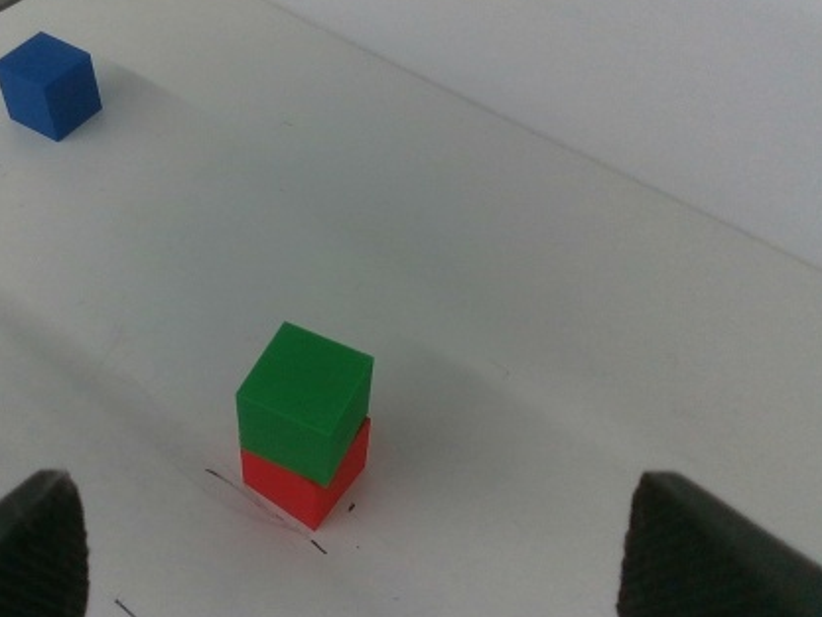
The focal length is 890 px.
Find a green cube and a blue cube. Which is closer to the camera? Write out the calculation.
Green cube: pixel (308, 381), depth ≈ 41.9 cm
Blue cube: pixel (46, 77), depth ≈ 64.0 cm
Compare the depths: 41.9 < 64.0
Answer: green cube
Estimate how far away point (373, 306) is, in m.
0.578
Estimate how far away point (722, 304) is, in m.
0.585
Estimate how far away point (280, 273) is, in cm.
59.4
